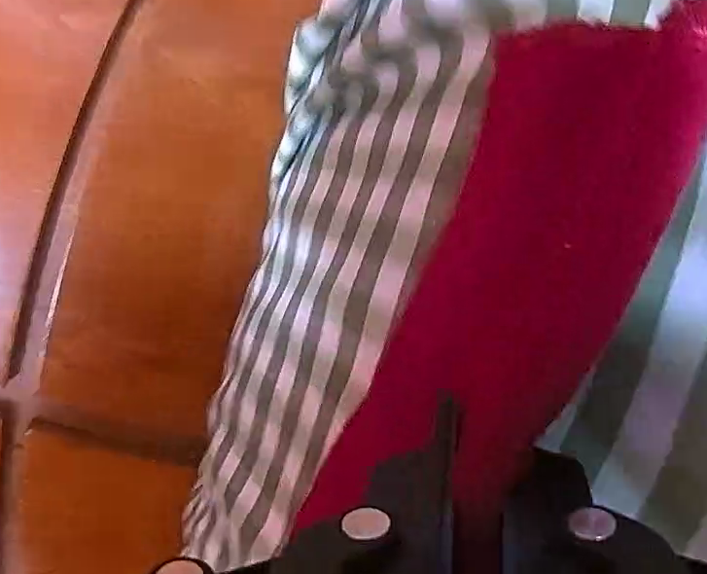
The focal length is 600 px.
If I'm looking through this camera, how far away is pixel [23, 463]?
Its depth is about 386 millimetres.

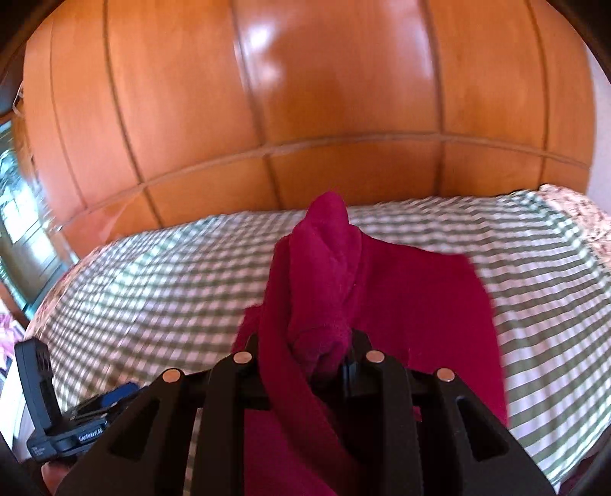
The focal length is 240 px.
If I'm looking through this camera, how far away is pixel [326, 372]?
Its depth is about 78 millimetres.

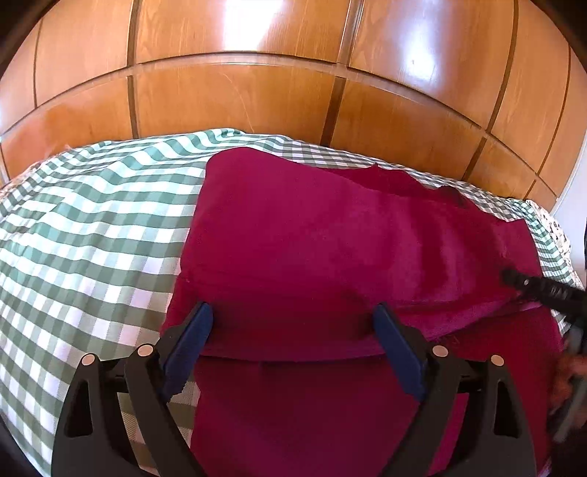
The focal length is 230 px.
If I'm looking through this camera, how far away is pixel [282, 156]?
Its depth is about 287 millimetres.

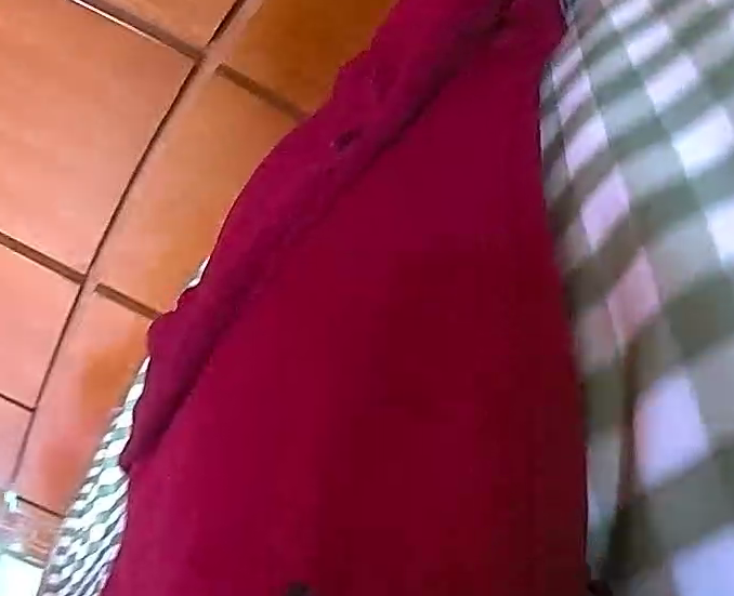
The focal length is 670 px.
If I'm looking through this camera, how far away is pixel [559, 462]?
Its depth is about 129 millimetres.

